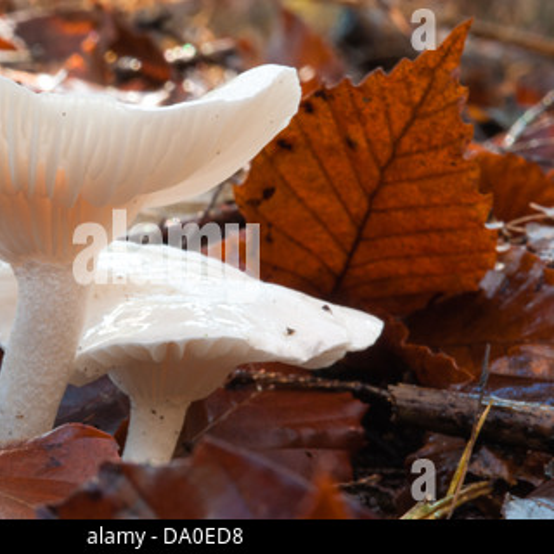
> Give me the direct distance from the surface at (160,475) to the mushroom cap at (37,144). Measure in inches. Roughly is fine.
2
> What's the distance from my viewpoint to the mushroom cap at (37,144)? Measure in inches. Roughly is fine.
7
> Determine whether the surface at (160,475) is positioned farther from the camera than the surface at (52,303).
no
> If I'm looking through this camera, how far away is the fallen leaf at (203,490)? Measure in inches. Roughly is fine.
5
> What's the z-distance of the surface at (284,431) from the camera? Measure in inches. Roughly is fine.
9
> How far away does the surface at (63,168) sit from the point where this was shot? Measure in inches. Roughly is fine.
7
